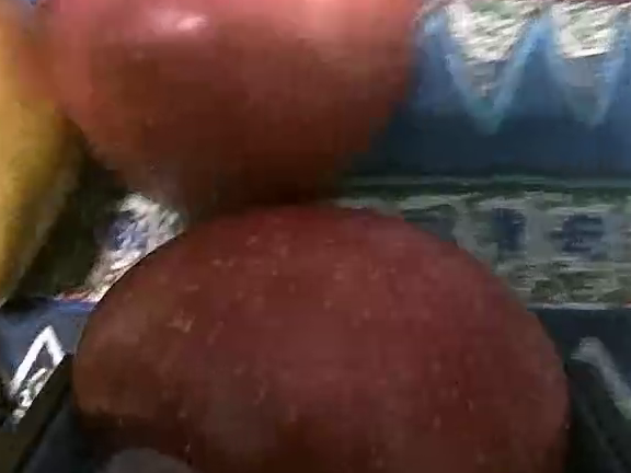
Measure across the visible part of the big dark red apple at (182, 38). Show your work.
Real size: about 6.5 cm
Edges: (51, 59), (420, 1)
Size in the image = sqrt((420 - 51)^2 + (59 - 1)^2) = 374 px
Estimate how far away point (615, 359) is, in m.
0.137
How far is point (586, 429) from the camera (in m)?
0.090
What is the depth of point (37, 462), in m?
0.083
